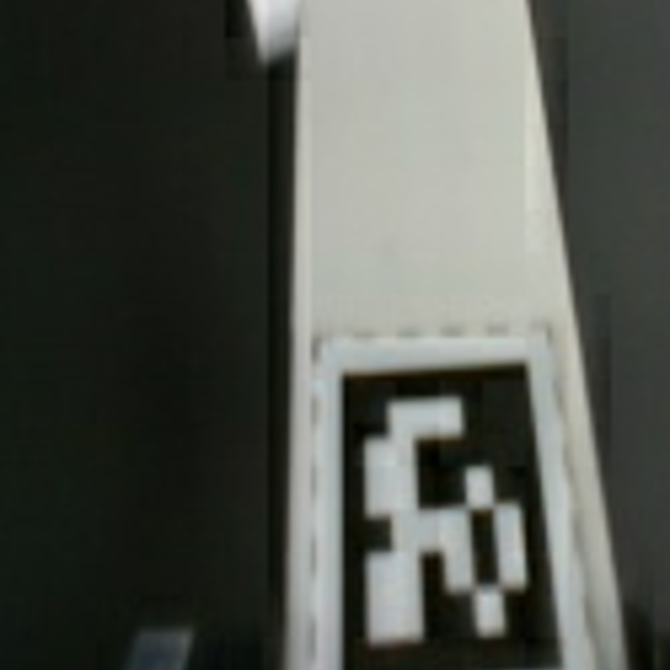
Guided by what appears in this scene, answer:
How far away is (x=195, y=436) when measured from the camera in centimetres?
19.9

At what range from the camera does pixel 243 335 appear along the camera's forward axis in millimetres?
201

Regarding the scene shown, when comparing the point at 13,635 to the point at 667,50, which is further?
the point at 667,50

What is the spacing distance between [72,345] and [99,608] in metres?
0.03

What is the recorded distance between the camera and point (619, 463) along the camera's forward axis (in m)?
0.21

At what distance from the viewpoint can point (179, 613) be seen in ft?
0.64

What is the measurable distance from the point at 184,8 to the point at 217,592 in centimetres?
7.7

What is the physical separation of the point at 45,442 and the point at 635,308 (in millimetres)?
143

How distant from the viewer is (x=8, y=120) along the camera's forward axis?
19.7cm

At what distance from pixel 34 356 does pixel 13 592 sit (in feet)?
0.10

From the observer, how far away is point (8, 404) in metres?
0.20

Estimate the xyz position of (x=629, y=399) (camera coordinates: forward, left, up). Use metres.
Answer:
(0.211, -0.075, -0.009)

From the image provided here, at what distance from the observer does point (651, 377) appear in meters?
0.21

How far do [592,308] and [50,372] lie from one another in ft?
0.42

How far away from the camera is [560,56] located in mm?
214

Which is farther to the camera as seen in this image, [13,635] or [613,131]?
[613,131]

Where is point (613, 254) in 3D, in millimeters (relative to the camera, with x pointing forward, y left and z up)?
(213, -72, 12)

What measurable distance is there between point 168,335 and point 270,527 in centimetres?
3.4

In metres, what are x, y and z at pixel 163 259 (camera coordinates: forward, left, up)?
(0.200, 0.040, 0.010)

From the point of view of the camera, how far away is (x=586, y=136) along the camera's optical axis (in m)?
0.21
